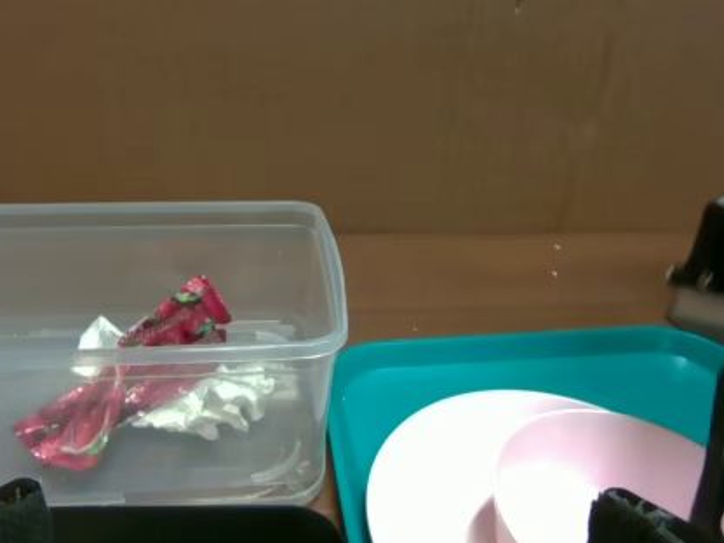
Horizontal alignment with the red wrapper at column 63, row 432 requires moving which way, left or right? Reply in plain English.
I'm going with left.

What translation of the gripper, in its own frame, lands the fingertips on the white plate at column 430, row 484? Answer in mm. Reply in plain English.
Move the gripper 57 mm right, 139 mm down and 155 mm forward.

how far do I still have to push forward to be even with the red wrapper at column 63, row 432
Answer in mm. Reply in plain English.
147 mm or so.

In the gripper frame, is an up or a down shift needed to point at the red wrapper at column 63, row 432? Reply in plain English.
In the gripper frame, pointing straight at the red wrapper at column 63, row 432 requires the gripper to move down.

